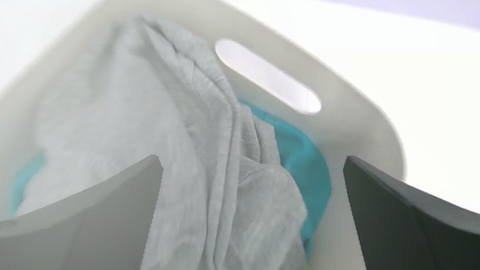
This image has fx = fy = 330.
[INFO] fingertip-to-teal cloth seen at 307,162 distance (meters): 0.12
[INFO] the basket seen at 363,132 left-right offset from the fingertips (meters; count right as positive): 0.07
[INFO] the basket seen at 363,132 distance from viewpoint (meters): 0.21
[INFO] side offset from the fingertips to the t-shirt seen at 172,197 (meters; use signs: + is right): -0.04
